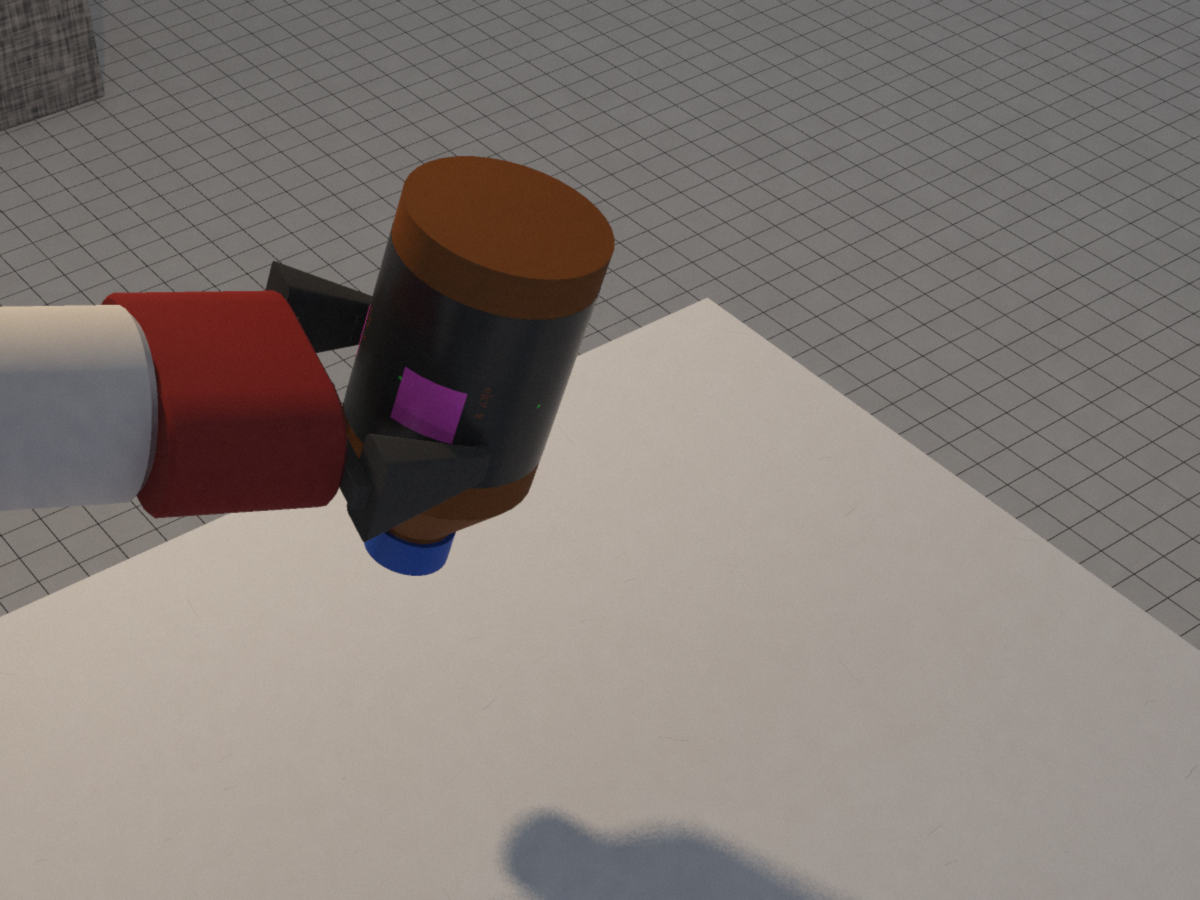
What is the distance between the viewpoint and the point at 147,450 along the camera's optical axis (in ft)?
2.036

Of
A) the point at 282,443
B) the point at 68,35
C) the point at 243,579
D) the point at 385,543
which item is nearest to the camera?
the point at 282,443

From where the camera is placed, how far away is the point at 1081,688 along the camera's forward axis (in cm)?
80.4

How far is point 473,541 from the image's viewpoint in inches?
34.33

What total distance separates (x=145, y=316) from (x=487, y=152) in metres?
2.298

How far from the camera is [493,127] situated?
116.77 inches

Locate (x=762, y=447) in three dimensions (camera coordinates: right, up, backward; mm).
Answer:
(70, 1, -918)

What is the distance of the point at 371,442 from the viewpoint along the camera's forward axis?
64.1 centimetres

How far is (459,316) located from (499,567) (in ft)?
0.764

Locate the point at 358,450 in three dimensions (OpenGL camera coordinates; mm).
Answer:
(-78, 0, -689)

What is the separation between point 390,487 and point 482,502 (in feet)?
0.187

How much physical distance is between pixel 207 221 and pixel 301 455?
2.212 metres

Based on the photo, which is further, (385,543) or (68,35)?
(68,35)

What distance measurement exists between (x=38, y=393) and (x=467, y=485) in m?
0.139

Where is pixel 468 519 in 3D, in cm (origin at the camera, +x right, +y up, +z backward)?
(-4.3, -2.3, -69.2)

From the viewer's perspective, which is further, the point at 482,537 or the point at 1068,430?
the point at 1068,430

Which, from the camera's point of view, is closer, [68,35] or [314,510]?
[314,510]

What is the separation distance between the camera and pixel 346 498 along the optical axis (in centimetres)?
64.5

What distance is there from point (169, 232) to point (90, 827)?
208.7cm

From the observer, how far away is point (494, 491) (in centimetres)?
68.9

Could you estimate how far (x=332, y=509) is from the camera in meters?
0.888

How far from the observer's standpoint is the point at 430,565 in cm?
72.9

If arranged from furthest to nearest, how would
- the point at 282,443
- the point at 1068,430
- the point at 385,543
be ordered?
the point at 1068,430 → the point at 385,543 → the point at 282,443
